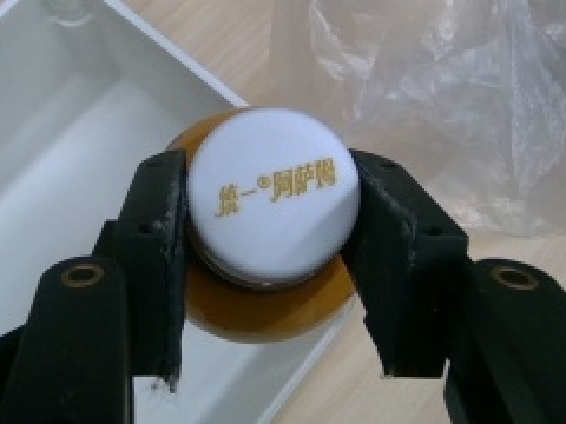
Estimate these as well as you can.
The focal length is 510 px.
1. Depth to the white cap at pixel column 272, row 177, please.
That's 3.6 in.
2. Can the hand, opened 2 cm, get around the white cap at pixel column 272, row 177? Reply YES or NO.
NO
